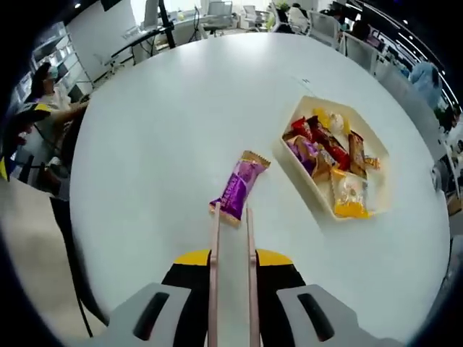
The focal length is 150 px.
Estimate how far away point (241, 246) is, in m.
0.155
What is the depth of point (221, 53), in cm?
34.2
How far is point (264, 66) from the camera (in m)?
0.302
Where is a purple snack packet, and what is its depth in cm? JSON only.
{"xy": [251, 164], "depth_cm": 17.5}
